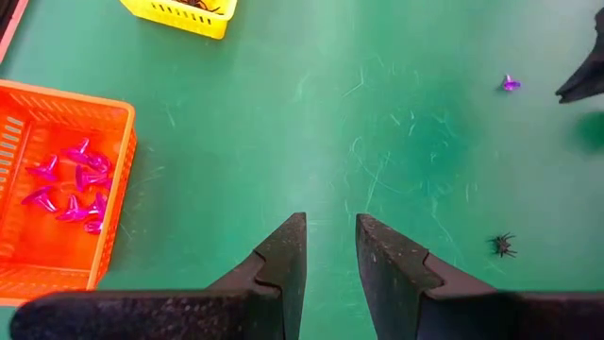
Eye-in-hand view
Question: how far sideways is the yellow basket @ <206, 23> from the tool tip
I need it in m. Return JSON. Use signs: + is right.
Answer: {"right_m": -0.105}

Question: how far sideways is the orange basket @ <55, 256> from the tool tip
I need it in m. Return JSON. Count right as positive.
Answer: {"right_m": -0.221}

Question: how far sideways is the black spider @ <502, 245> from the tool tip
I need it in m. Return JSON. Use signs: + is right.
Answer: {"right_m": 0.224}

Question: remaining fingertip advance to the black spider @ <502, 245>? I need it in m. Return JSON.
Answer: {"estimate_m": 0.213}

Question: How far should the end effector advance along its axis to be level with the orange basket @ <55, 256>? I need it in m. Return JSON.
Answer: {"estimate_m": 0.119}

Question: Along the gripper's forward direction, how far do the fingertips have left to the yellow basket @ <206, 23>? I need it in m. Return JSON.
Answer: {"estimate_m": 0.226}

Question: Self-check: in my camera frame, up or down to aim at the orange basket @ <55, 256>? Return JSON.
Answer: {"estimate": "down"}

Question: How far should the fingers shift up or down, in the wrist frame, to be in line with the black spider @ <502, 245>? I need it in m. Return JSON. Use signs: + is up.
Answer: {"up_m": -0.147}

